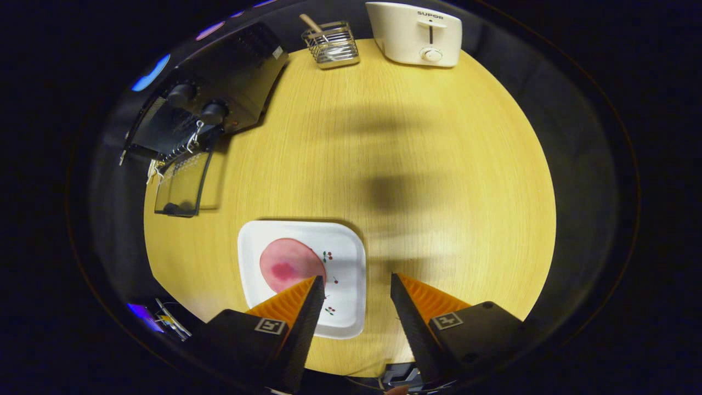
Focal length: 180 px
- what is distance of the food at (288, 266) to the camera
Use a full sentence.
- The food at (288, 266) lies at roughly 183 mm from the camera.
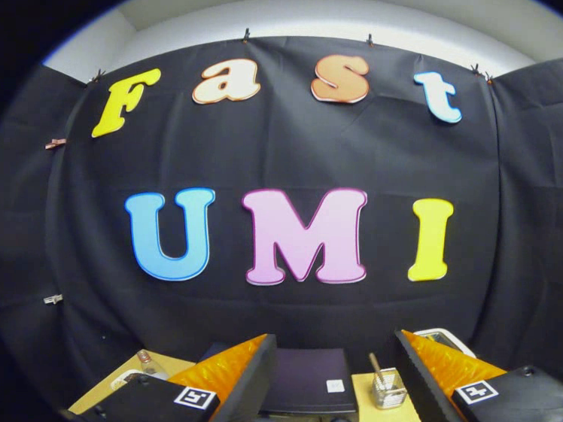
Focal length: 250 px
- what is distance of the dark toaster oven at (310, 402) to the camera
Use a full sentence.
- The dark toaster oven at (310, 402) lies at roughly 276 mm from the camera.
